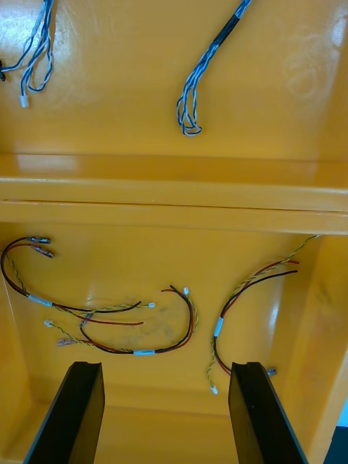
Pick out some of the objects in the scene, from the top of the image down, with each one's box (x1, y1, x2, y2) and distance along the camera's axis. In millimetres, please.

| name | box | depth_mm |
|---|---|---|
| blue and white cable | [0, 0, 54, 107] | 200 |
| blue and white cable | [177, 0, 252, 136] | 215 |

